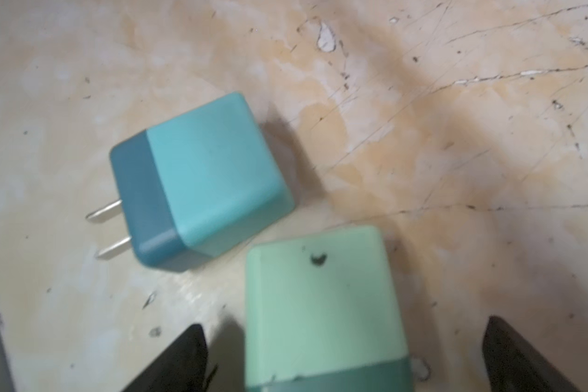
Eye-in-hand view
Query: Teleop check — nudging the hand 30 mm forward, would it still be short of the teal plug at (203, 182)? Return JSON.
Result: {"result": false}
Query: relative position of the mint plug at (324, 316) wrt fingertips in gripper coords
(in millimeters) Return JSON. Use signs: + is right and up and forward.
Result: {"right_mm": -4, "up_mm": 21, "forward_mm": -8}
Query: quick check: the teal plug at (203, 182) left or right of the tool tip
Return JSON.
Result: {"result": "left"}
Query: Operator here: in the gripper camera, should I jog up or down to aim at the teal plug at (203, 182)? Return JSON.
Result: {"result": "up"}
